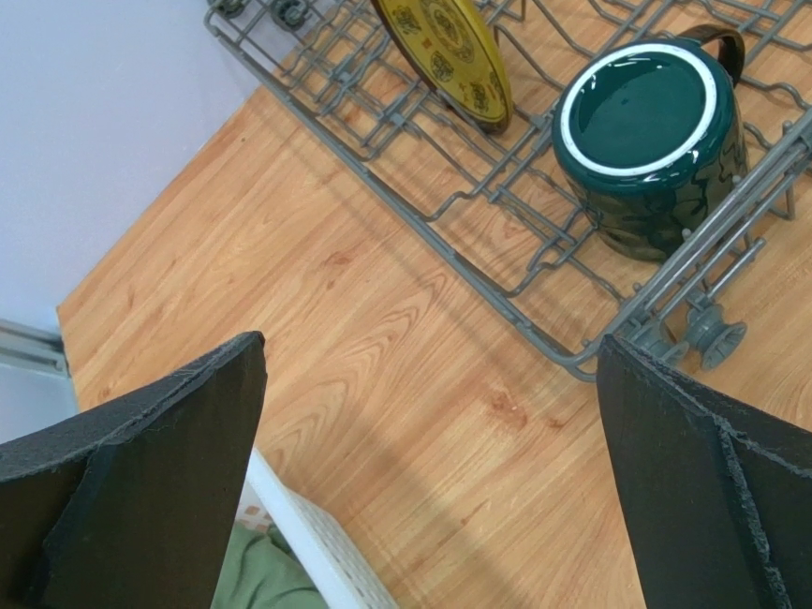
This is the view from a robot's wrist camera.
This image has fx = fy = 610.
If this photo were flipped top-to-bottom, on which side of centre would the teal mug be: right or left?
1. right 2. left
1
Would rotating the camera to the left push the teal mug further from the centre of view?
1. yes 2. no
1
